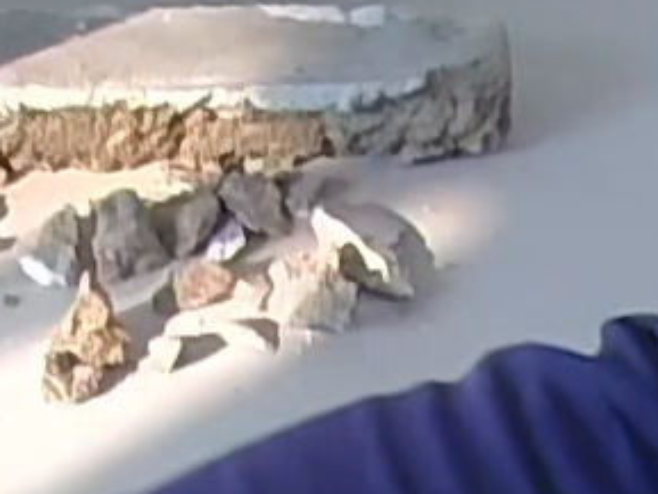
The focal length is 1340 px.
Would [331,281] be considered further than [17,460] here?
Yes

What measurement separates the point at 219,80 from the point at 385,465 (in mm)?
482

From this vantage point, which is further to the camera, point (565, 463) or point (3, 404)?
point (3, 404)

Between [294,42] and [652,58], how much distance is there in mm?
357

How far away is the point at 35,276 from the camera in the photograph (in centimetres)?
67.1

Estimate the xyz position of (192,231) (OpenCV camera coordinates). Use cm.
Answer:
(-7.2, -0.8, 70.0)

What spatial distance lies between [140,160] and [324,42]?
123 millimetres

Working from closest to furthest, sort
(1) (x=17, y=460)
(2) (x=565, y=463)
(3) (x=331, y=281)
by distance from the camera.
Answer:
(2) (x=565, y=463), (1) (x=17, y=460), (3) (x=331, y=281)

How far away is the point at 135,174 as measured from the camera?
756mm

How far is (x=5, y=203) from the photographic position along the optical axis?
729 mm

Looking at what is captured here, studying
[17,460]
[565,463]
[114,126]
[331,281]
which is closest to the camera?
[565,463]

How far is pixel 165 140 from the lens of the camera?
737 mm

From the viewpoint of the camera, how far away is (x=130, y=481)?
23.43 inches

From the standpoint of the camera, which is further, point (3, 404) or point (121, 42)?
point (121, 42)

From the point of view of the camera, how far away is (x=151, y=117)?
720mm

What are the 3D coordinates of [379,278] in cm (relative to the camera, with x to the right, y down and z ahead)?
(2.5, 1.6, 68.4)

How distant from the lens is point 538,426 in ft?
0.823

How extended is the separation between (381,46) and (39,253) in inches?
8.83

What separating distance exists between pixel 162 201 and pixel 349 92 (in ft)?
0.392

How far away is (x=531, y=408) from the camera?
0.253 meters

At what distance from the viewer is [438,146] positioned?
772mm

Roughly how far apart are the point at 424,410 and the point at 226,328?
0.398 meters

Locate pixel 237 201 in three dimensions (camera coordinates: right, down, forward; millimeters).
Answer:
(-49, -24, 716)
